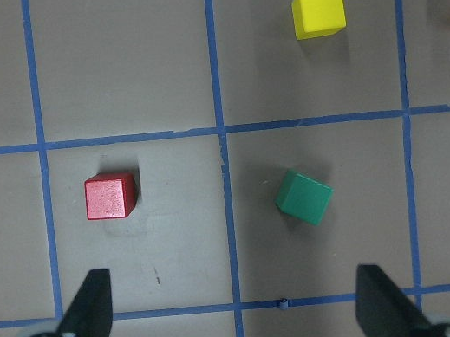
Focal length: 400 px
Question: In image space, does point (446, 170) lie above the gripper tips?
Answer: Yes

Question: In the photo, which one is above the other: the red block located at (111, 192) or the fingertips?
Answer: The red block located at (111, 192)

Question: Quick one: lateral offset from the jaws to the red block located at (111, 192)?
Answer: Left by 12.0 cm

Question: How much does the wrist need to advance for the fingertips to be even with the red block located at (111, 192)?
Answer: Around 31.7 cm

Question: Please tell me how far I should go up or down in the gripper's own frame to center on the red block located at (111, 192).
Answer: Down by 5.2 cm

